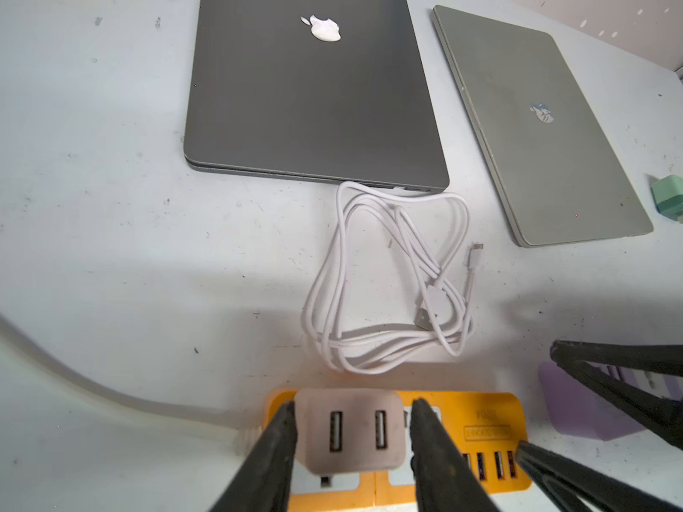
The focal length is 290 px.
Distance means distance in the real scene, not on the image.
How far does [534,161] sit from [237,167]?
0.294 m

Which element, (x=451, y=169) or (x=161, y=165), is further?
(x=451, y=169)

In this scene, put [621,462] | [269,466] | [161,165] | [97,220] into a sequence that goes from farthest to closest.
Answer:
[621,462] → [161,165] → [97,220] → [269,466]

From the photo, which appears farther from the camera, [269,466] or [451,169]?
[451,169]

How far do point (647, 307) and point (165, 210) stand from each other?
452mm

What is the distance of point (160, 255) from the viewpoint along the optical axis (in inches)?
7.01

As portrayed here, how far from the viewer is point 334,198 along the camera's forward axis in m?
0.225

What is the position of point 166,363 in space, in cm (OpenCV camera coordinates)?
(-9.6, 5.5, 16.2)

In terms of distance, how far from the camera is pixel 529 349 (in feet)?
0.762

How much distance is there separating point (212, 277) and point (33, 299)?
0.085 meters

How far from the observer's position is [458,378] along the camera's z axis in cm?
20.7

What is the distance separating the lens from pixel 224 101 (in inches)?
8.34

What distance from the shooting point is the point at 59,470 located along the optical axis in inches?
5.43

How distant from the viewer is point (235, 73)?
8.75 inches

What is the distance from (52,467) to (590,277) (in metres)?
0.415

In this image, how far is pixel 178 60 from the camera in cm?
22.6

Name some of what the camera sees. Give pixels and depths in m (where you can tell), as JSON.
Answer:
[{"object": "white cable", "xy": [385, 274]}, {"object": "dark grey laptop", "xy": [310, 102], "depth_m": 0.235}, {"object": "orange power strip", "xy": [486, 426], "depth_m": 0.169}, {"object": "pale charger block", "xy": [350, 432], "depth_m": 0.098}]

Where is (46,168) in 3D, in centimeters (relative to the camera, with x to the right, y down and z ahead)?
(-17.6, -4.9, 17.6)
